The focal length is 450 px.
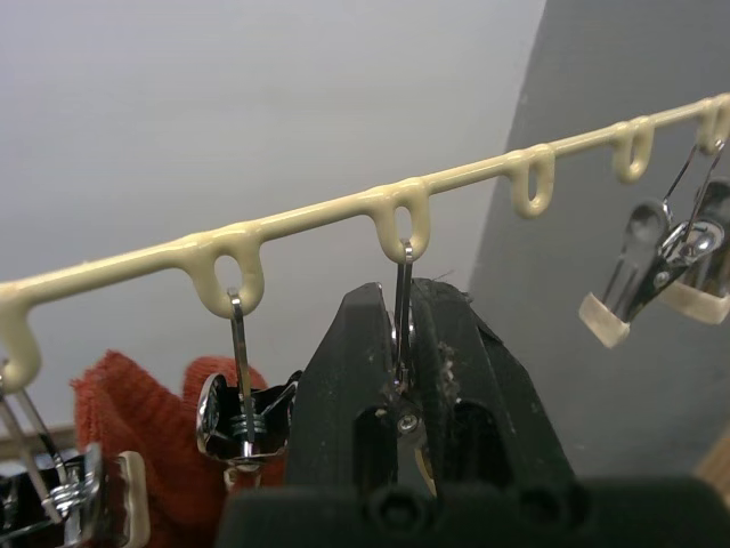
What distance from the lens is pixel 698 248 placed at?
150 millimetres

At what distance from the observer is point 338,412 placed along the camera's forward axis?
0.065 metres

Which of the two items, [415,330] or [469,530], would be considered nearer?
[469,530]

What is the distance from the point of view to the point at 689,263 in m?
0.154

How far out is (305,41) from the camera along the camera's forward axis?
0.680 metres

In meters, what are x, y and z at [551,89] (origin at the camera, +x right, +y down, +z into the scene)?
(0.321, -0.303, 0.757)

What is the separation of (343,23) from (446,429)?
735mm

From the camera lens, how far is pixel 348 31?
69.0 cm

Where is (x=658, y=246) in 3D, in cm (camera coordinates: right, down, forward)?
(10.5, -0.7, 15.7)

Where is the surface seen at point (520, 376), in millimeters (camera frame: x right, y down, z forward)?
(24, 17, 69)

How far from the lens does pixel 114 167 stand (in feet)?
2.243

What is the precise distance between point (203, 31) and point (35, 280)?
2.179 ft

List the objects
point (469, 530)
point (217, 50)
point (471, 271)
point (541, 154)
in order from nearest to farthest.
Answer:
point (469, 530), point (541, 154), point (217, 50), point (471, 271)

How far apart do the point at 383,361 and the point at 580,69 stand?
792 mm

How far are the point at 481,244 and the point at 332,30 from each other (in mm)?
506

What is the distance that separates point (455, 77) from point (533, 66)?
0.139 meters

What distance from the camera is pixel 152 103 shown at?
65.8 centimetres

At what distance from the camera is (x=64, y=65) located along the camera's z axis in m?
0.604

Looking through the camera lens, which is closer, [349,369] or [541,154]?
[349,369]

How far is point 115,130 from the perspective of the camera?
66.1 centimetres

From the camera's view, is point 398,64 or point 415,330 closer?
point 415,330

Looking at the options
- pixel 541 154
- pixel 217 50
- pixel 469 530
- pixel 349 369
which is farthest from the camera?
pixel 217 50

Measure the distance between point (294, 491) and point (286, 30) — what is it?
2.394 feet
